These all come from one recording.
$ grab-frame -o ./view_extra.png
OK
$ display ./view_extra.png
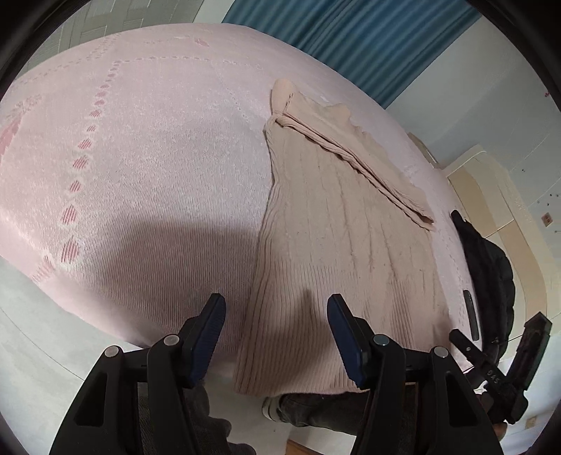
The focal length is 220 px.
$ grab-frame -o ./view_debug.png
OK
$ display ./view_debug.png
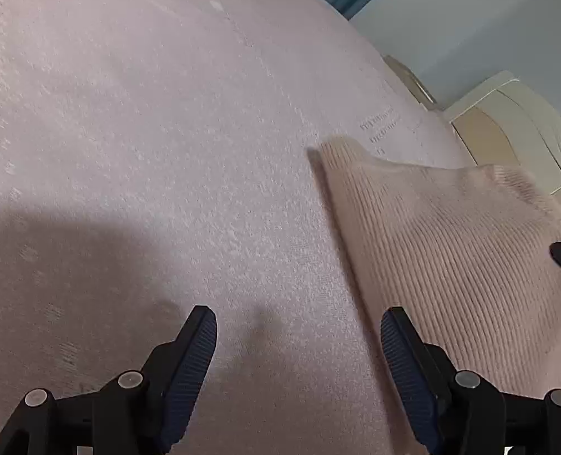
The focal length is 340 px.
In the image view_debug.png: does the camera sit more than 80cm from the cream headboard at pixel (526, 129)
Yep.
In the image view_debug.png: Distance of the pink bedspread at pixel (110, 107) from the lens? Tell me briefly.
Around 19cm.
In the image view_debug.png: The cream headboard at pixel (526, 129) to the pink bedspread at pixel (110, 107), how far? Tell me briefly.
roughly 190cm
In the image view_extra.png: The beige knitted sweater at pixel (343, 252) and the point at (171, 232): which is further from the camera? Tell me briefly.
My answer is the beige knitted sweater at pixel (343, 252).
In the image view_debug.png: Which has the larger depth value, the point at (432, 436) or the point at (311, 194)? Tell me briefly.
The farther one is the point at (311, 194).
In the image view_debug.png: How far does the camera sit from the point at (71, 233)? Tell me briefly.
Its depth is about 14cm.
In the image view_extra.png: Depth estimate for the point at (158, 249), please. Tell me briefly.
Around 12cm.
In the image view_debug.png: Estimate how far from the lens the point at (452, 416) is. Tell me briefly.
Looks like 6cm.
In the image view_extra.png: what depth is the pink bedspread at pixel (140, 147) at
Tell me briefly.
The pink bedspread at pixel (140, 147) sits about 14cm away.
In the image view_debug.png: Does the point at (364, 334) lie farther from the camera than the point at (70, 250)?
Yep.
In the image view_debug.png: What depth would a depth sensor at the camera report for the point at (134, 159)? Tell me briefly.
I'd say 18cm.
